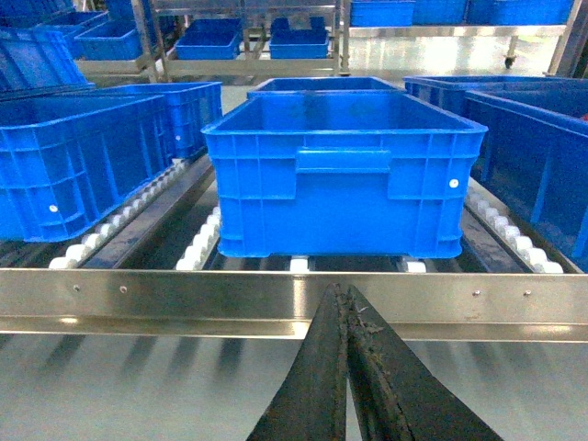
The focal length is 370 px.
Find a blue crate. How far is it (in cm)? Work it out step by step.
Pixel: (360, 172)
Edge pixels: (216, 174), (468, 175)
Apparent span = sqrt((468 - 216)^2 + (175 - 174)^2) = 252 px
True span ≈ 29.3 cm
Distance from the camera = focal length * true span / apparent span = 370 * 29.3 / 252 = 43.0 cm
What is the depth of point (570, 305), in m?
0.43
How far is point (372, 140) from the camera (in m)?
0.40
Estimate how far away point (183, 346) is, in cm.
78.4
